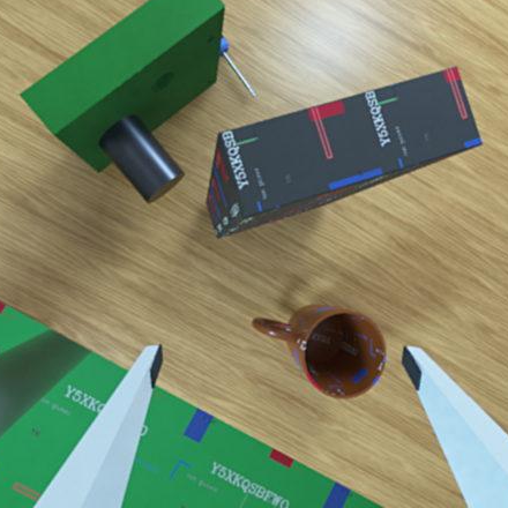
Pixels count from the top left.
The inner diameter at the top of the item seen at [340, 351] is 6.9 cm.
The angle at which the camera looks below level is 82°.
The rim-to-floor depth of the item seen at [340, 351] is 8.7 cm.
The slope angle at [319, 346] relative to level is 0°.
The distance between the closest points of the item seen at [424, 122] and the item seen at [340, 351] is 8.2 cm.
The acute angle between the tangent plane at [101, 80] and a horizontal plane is 0°.
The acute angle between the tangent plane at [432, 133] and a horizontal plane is 0°.
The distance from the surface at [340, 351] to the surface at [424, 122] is 29.8 cm.
